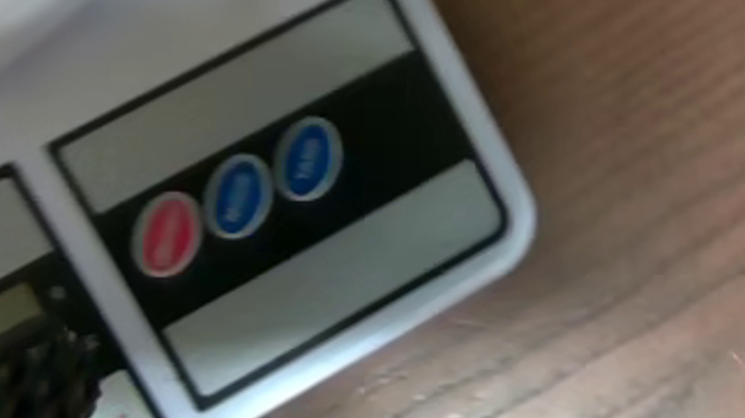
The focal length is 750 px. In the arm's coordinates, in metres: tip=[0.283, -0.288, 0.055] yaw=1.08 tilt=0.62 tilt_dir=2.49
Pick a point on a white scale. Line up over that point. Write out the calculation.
White scale: pixel (220, 178)
Spot straight below the gripper: (408, 315)
Offset right in the image ≈ -0.035 m
Offset up in the image ≈ 0.025 m
Image right, in the arm's axes = (cos(yaw), sin(yaw)) = (cos(1.08), sin(1.08)) = (0.471, 0.882)
Image up, in the arm's axes = (-sin(yaw), cos(yaw)) = (-0.882, 0.471)
Move = offset right × image right + offset up × image up = -0.035 × (0.471, 0.882) + 0.025 × (-0.882, 0.471) = (-0.039, -0.019) m
Target = tip + move = (0.283, -0.288) + (-0.039, -0.019) = (0.244, -0.307) m
Length of the move = √((-0.039)² + (-0.019)²) = 0.043 m
Lined up before the move (within 0.02 m)? 0.043 ≥ 0.02, so no
